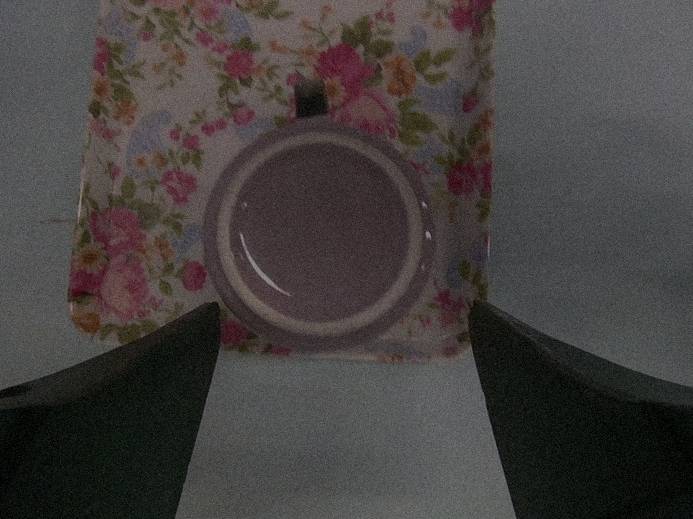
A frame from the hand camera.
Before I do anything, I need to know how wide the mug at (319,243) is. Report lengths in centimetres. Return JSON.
{"estimate_cm": 7.9}
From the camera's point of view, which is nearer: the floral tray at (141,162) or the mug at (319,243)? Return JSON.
{"estimate": "mug"}
